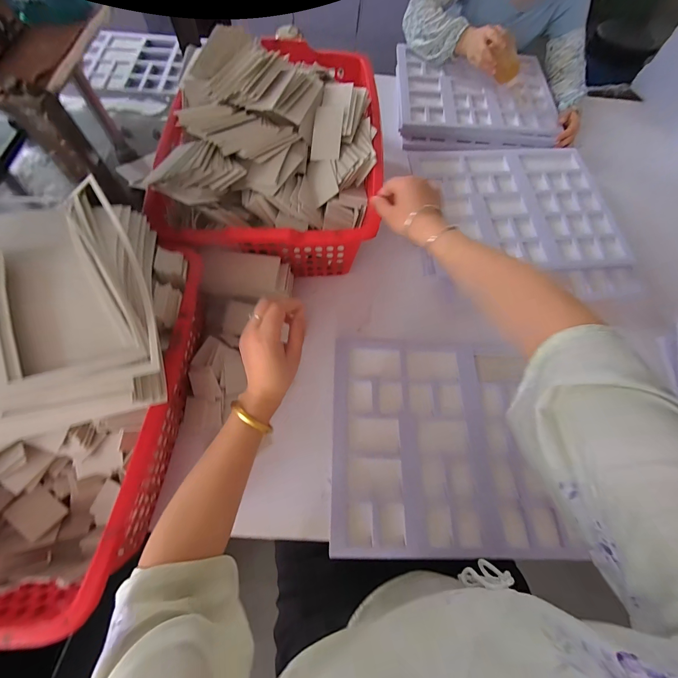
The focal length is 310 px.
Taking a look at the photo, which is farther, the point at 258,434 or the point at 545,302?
the point at 258,434

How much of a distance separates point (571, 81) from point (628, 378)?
43.47 inches

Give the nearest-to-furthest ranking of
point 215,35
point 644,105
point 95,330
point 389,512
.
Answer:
point 95,330
point 389,512
point 215,35
point 644,105

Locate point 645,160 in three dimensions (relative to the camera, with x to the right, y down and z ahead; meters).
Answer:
(0.953, -0.557, 0.950)

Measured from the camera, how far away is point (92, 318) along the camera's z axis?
0.334 metres

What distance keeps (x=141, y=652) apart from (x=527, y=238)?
32.01 inches

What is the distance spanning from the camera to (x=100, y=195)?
387 millimetres

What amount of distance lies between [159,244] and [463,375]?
56.0 cm

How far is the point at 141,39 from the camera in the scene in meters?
0.928

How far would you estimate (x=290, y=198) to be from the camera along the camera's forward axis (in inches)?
20.42

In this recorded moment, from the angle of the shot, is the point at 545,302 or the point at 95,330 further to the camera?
the point at 95,330

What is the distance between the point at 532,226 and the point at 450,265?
0.426 m

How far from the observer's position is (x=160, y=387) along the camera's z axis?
1.205 feet

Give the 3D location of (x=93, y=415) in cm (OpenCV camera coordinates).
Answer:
(-32.3, 10.0, 40.2)

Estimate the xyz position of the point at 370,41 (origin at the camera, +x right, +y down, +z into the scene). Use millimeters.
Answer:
(168, -1595, 1636)

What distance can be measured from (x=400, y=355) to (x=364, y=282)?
0.588 ft

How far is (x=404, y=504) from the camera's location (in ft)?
1.587

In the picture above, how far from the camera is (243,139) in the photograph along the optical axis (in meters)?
0.510

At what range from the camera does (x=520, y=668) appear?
0.197m

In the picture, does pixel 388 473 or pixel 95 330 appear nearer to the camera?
pixel 95 330

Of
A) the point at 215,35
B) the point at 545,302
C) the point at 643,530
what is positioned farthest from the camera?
the point at 215,35

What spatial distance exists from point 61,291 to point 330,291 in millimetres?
410

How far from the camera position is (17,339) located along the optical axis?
312 mm
